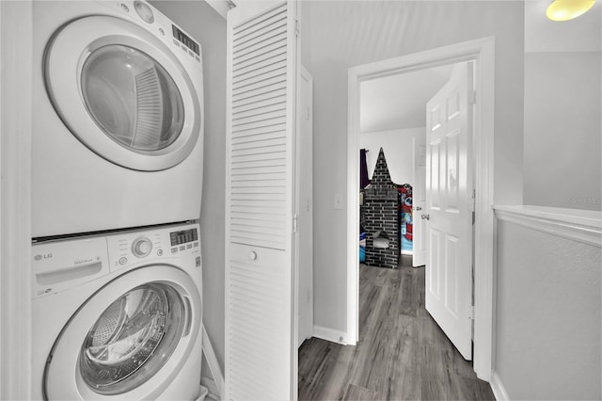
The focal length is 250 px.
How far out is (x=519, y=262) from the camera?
1167 mm

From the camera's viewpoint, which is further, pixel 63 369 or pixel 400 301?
pixel 400 301

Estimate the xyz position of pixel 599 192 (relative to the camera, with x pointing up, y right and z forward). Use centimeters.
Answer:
(7, 254, 213)

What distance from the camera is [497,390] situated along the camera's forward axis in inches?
53.8

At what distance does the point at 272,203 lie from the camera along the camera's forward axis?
1.04m

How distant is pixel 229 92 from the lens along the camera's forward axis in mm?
1159

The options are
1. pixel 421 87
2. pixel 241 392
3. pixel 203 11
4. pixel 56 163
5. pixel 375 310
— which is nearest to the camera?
pixel 56 163

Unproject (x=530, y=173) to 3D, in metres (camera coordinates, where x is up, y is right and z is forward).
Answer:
(0.24, 2.06, 2.25)

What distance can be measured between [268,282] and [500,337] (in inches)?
53.3

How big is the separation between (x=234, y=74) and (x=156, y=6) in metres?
0.77

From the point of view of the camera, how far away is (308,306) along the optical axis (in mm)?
1939

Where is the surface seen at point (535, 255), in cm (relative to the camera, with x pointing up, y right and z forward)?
(-23, 97, 103)

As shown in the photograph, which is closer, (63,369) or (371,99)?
(63,369)

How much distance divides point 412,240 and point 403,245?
0.21 m

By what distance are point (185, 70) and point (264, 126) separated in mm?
469

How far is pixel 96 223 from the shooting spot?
847 mm

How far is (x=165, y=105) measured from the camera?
1.11 meters

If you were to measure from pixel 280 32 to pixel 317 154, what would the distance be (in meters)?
1.05

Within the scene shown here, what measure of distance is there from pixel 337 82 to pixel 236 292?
1.63 m

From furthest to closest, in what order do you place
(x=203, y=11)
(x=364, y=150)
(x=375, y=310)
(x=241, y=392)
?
(x=364, y=150)
(x=375, y=310)
(x=203, y=11)
(x=241, y=392)

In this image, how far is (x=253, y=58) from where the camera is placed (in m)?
1.08

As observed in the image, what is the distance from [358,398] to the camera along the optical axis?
1358mm

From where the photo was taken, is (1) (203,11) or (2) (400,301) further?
(2) (400,301)
